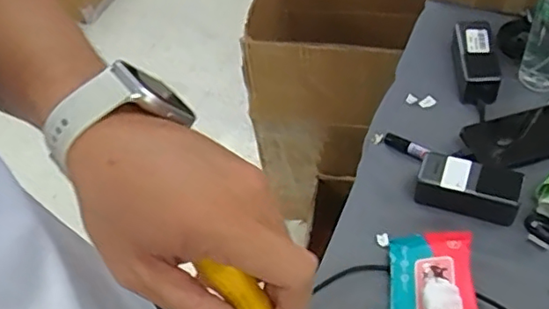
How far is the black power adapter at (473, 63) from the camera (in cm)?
84.2
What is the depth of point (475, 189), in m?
0.714
